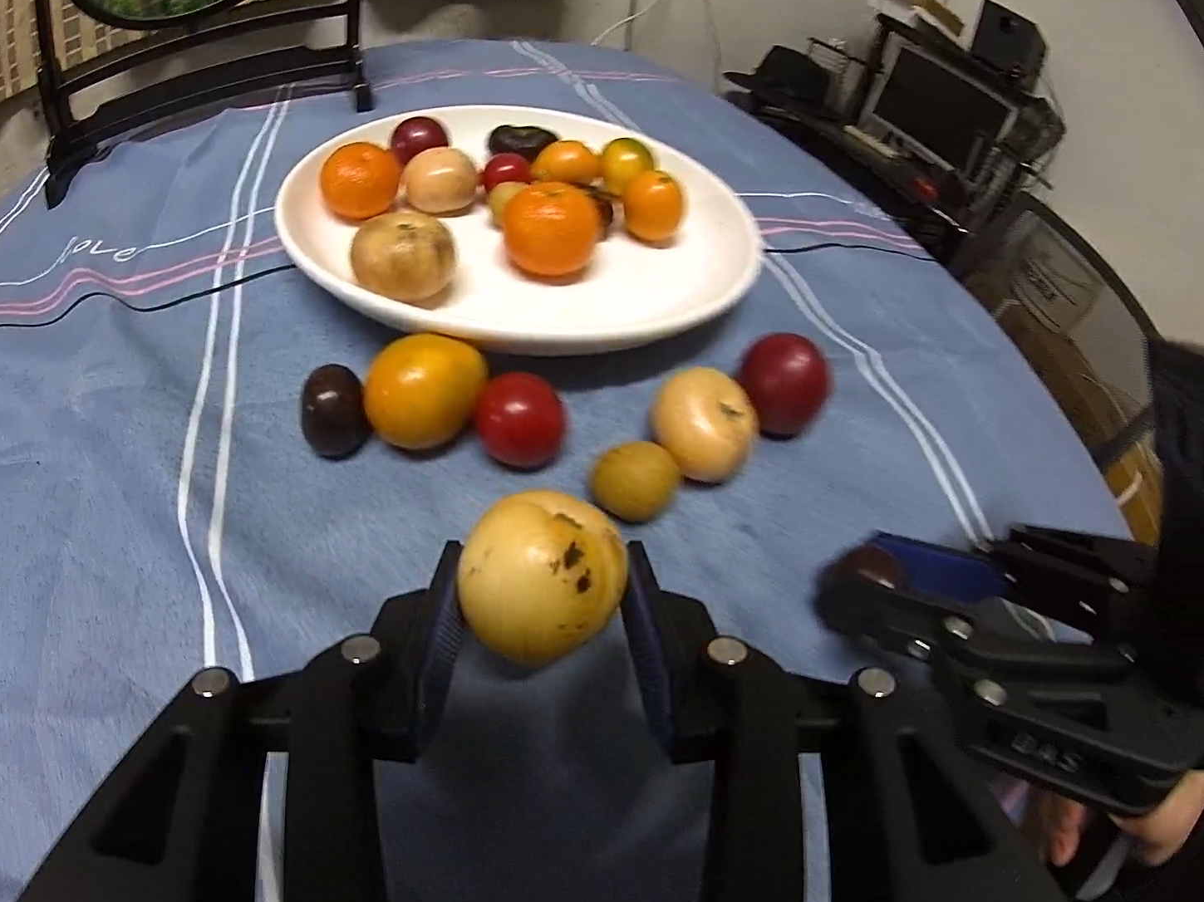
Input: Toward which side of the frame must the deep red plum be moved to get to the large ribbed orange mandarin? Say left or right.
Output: left
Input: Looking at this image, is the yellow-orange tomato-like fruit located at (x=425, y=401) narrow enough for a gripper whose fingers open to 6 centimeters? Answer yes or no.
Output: yes
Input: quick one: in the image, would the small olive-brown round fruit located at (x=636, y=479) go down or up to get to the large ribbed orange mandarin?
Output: up
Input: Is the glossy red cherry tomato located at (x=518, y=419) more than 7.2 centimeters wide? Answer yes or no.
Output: no
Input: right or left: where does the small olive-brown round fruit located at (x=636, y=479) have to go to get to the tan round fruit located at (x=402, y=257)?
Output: left
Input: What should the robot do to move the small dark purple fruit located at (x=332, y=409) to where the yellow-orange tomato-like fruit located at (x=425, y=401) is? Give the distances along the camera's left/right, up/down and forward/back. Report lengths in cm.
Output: right 3.2 centimeters, up 0.2 centimeters, back 0.2 centimeters
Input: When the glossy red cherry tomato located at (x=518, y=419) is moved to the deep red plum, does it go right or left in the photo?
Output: right
